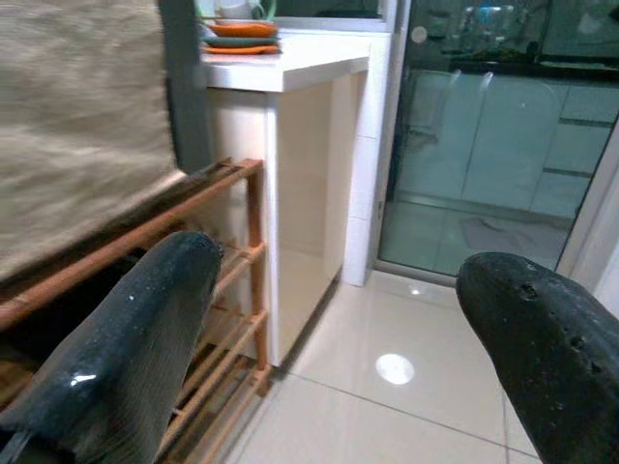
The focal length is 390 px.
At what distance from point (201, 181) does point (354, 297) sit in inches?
31.82

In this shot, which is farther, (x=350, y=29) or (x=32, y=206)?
(x=350, y=29)

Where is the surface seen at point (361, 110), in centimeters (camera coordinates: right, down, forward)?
(13.9, -32.7, 108.8)

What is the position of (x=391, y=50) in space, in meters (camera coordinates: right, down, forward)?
(0.212, -0.471, 1.036)

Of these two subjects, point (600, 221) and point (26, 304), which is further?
point (600, 221)

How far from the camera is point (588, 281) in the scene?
1063mm

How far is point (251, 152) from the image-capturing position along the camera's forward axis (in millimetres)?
729

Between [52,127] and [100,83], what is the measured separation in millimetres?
70

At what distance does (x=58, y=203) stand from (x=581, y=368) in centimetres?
44.1

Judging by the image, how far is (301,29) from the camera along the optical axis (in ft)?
3.580

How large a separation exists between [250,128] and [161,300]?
674 millimetres

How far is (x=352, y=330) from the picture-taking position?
45.84 inches

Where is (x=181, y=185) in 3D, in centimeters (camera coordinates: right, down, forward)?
(-18.4, -6.1, 55.5)

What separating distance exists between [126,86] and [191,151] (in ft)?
0.473

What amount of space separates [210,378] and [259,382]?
20.1 centimetres

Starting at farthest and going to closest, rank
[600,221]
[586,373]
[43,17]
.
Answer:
[600,221], [43,17], [586,373]

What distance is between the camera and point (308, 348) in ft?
3.619

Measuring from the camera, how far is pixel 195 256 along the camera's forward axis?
87mm

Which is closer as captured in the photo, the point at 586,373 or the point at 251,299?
the point at 586,373

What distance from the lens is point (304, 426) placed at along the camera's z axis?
35.93 inches

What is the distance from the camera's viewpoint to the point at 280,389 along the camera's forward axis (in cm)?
99.3

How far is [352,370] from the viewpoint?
1.041 metres

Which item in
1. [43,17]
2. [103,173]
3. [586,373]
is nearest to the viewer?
[586,373]
